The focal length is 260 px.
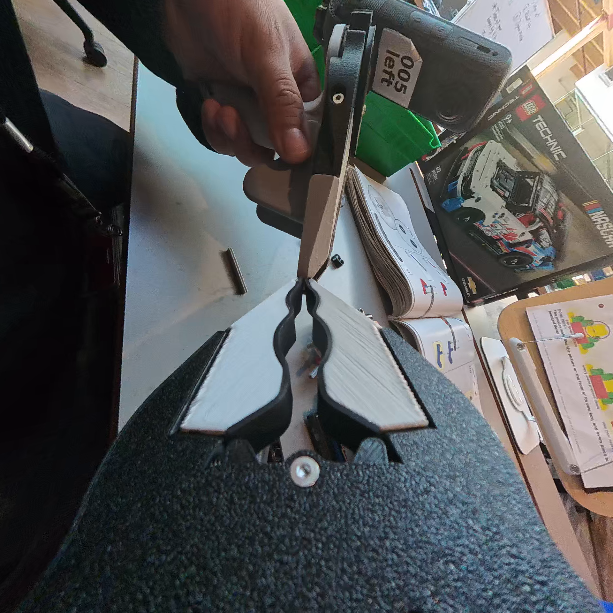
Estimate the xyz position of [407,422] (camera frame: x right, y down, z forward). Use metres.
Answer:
(0.025, 0.029, 0.065)

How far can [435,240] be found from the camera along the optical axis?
1.990 feet

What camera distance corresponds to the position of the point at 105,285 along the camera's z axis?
0.21 m

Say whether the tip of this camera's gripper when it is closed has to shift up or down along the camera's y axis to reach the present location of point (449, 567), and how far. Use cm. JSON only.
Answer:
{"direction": "down", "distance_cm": 5.5}

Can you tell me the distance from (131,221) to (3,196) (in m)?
0.06

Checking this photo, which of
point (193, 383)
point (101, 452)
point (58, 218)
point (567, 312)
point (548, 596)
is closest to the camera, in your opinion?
point (548, 596)

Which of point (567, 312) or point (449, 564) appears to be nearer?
point (449, 564)

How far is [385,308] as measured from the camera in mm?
345

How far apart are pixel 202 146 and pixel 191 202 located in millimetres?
69

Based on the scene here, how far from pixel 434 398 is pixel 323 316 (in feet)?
0.16

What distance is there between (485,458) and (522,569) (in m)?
0.02

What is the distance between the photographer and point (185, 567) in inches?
1.57

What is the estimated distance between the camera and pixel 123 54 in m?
1.05

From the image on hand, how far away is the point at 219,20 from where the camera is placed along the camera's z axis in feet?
0.45

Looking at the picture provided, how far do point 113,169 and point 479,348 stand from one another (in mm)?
658

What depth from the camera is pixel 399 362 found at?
82mm

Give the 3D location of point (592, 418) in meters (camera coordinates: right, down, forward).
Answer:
(0.448, 0.176, 0.402)

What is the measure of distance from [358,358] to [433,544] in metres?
0.05

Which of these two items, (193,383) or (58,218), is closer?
(193,383)

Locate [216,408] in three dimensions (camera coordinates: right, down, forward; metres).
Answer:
(-0.024, 0.027, 0.068)

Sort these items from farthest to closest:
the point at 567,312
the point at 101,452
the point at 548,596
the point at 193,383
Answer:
1. the point at 567,312
2. the point at 101,452
3. the point at 193,383
4. the point at 548,596

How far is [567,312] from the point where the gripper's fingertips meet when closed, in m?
0.53

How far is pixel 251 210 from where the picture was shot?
24.7cm

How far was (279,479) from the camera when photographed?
0.165 ft

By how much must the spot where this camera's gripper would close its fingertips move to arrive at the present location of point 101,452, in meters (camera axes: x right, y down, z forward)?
(-0.153, 0.123, 0.040)

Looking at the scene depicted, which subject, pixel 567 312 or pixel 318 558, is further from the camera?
pixel 567 312

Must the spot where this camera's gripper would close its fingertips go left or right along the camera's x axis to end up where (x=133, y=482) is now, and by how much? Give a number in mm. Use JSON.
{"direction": "left", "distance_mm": 35}
